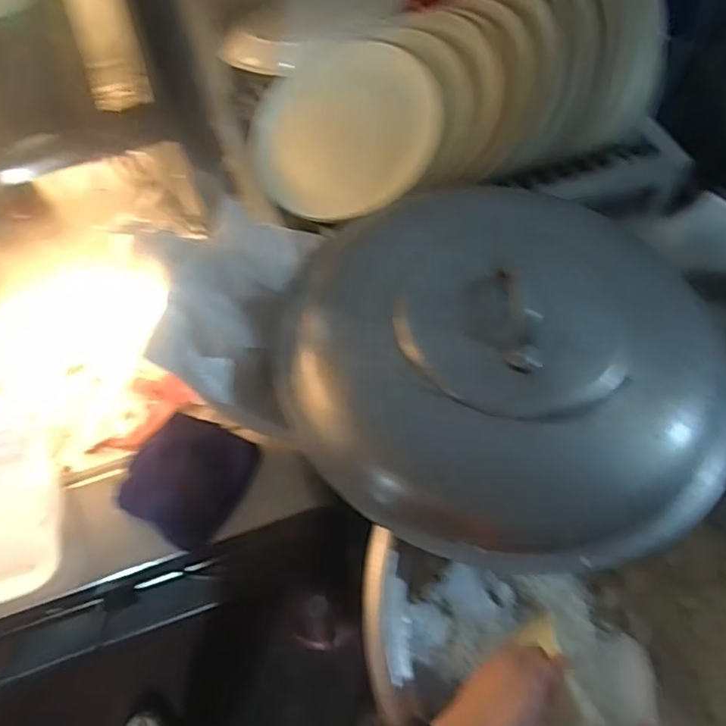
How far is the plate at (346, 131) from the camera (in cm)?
71.6
